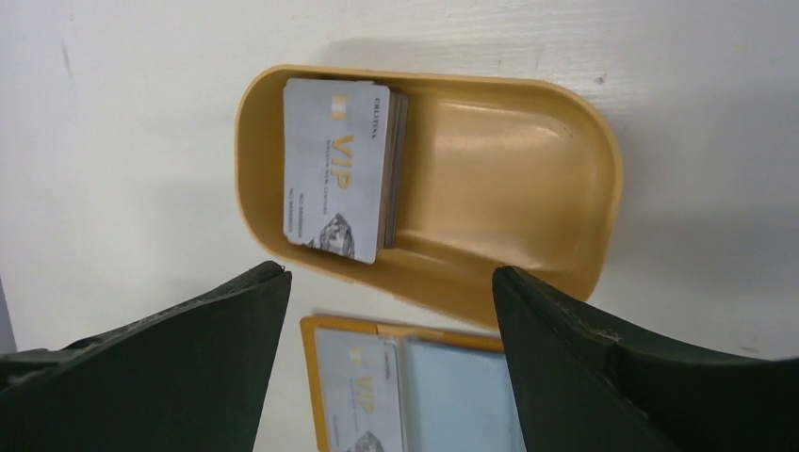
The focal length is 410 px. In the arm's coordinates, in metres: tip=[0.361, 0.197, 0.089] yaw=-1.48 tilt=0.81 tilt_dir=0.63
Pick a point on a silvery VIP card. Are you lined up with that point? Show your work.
Silvery VIP card: at (334, 110)
Where the gripper would land if lowered vertically: (459, 234)
Error right in the image: about -0.056 m
Error up in the image: about 0.062 m
Image right, in the arm's axes = (cos(yaw), sin(yaw)) = (cos(-1.48), sin(-1.48)) = (0.091, -0.996)
Image up, in the arm's axes = (-sin(yaw), cos(yaw)) = (0.996, 0.091)
Move = error right * image right + error up * image up = -0.056 * (0.091, -0.996) + 0.062 * (0.996, 0.091) = (0.057, 0.061) m
Goal = tip + move = (0.361, 0.197) + (0.057, 0.061) = (0.418, 0.258) m
Length of the move = sqrt(0.057^2 + 0.061^2) = 0.083 m
Lined up (within 0.02 m)? 0.083 >= 0.02, so no
